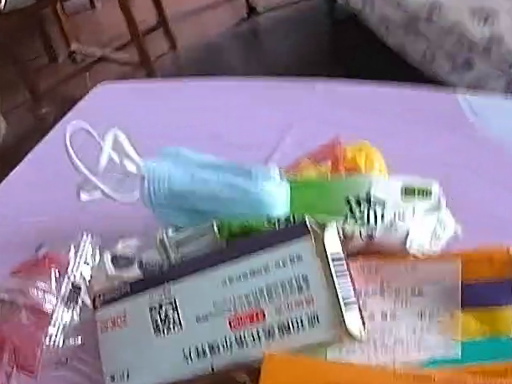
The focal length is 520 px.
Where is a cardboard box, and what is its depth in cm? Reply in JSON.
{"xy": [280, 288], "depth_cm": 18.8}
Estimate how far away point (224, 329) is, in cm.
19.4
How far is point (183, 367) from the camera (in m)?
0.197
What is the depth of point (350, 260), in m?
0.201
